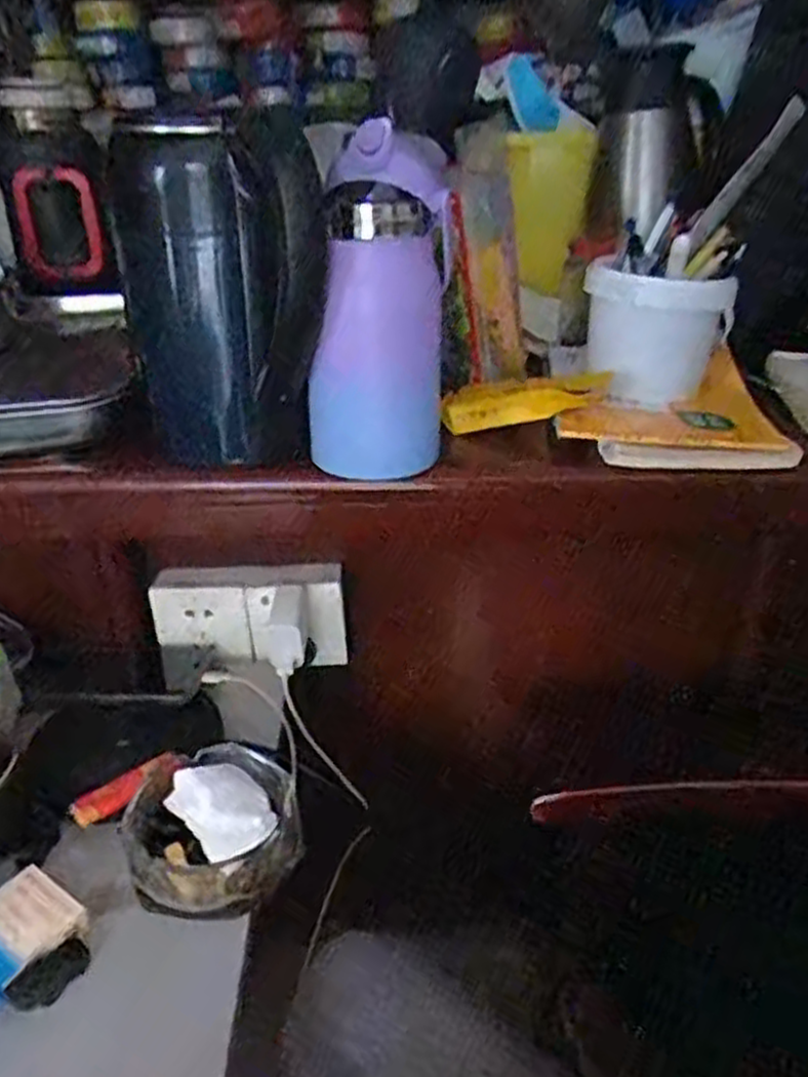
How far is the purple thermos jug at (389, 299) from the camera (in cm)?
57.8
